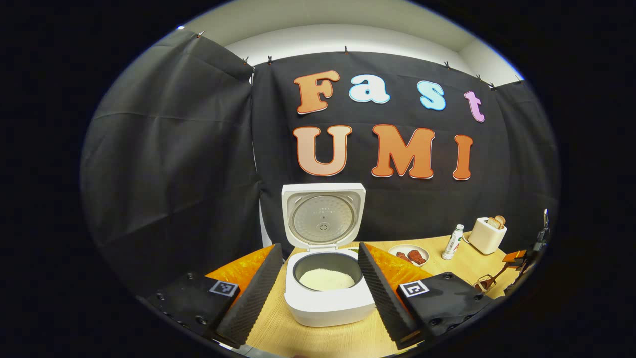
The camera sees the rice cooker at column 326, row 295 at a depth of 27.8 centimetres.
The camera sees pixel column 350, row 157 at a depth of 87.0 centimetres.
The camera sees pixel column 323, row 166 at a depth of 92.7 centimetres.
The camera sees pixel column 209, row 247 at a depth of 56.0 centimetres.
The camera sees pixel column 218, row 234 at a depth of 64.2 centimetres.
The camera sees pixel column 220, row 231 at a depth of 65.9 centimetres.
